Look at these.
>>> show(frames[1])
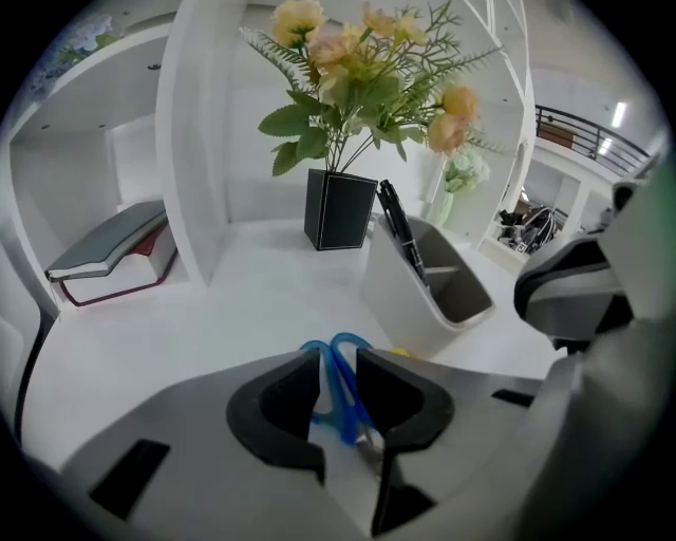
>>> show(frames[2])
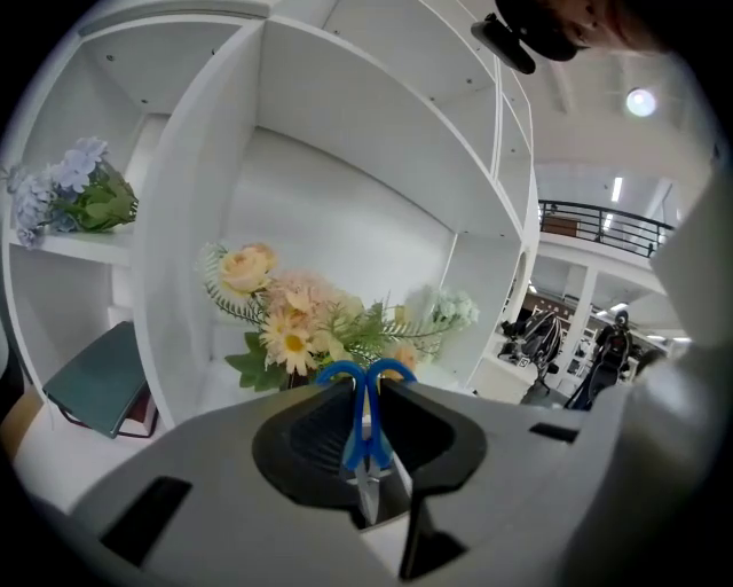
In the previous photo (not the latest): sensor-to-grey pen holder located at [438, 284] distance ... 15.0 cm
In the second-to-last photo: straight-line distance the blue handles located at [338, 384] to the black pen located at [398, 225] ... 12.5 cm
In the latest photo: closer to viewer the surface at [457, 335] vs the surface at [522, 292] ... the surface at [457, 335]
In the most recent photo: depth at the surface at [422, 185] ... 35.5 cm
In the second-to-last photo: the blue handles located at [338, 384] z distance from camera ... 10.1 cm
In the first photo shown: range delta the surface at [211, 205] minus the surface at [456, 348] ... 4.5 cm
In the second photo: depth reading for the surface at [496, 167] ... 24.7 cm
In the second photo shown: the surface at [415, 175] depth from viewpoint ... 32.6 cm
